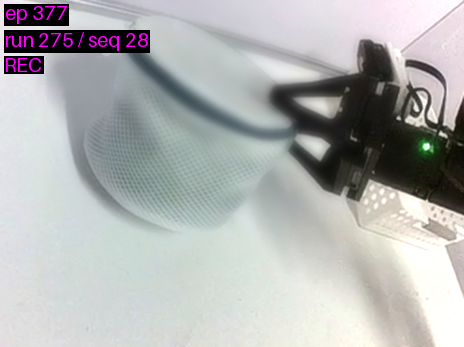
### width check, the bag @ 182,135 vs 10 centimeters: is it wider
yes

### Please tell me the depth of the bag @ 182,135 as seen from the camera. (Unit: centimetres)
34 centimeters

